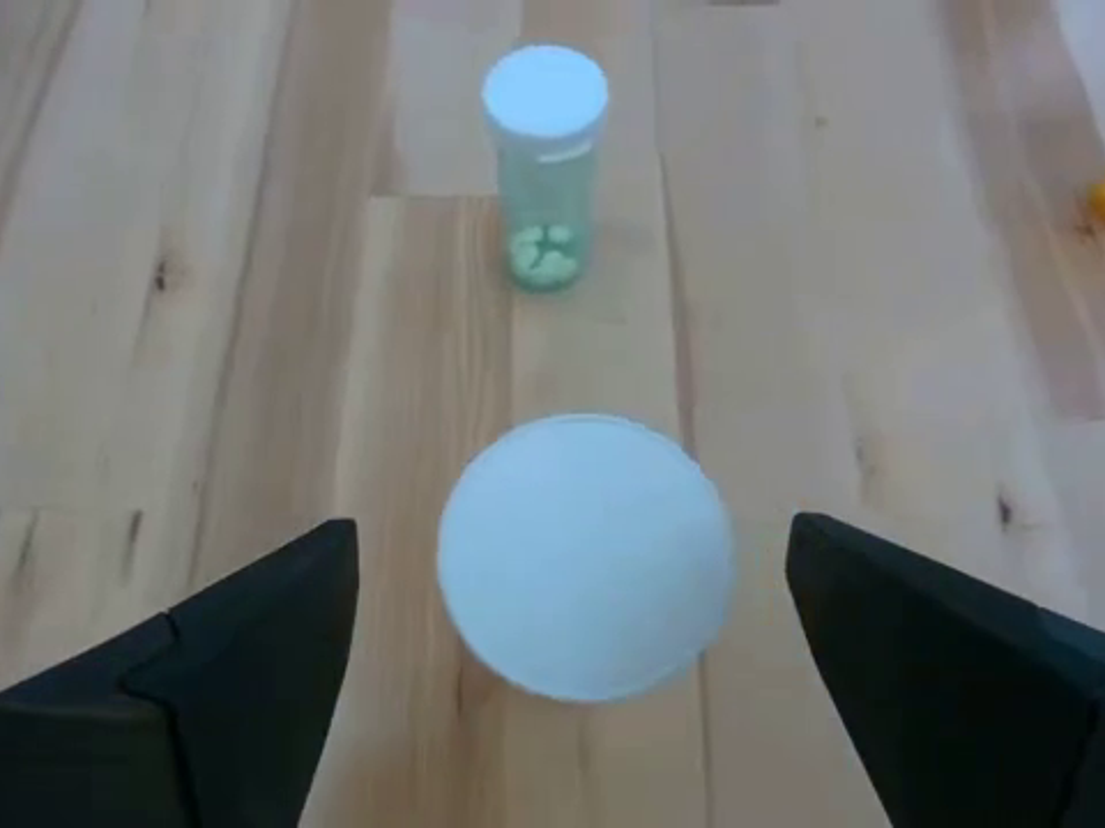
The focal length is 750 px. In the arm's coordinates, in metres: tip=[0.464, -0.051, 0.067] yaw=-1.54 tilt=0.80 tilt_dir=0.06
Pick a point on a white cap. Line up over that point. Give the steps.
White cap: pixel (583, 553)
Spot straight below the gripper: (571, 559)
Gap right in the picture ~ 0.002 m
Gap up in the picture ~ 0.001 m
Picture right, in the arm's axes = (cos(yaw), sin(yaw)) = (cos(-1.54), sin(-1.54)) = (0.031, -1.000)
Picture up, in the arm's axes = (-sin(yaw), cos(yaw)) = (1.000, 0.031)
Move = gap right * picture right + gap up * picture up = 0.002 * (0.031, -1.000) + 0.001 * (1.000, 0.031) = (0.001, -0.002) m
Target = tip + move = (0.464, -0.051) + (0.001, -0.002) = (0.465, -0.053) m
Length of the move = sqrt(0.001**2 + (-0.002)**2) = 0.002 m
Lined up before moving (within 0.02 m)? 0.002 < 0.02, so yes
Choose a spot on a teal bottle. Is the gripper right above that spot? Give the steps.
Teal bottle: pixel (544, 166)
Spot straight below the gripper: (571, 559)
Gap right in the picture ~ -0.002 m
Gap up in the picture ~ 0.091 m
Picture right, in the arm's axes = (cos(yaw), sin(yaw)) = (cos(-1.54), sin(-1.54)) = (0.031, -1.000)
Picture up, in the arm's axes = (-sin(yaw), cos(yaw)) = (1.000, 0.031)
Move = gap right * picture right + gap up * picture up = -0.002 * (0.031, -1.000) + 0.091 * (1.000, 0.031) = (0.091, 0.005) m
Target = tip + move = (0.464, -0.051) + (0.091, 0.005) = (0.555, -0.046) m
Length of the move = sqrt(0.091**2 + 0.005**2) = 0.091 m
Lined up (within 0.02 m)? 0.091 >= 0.02, so no
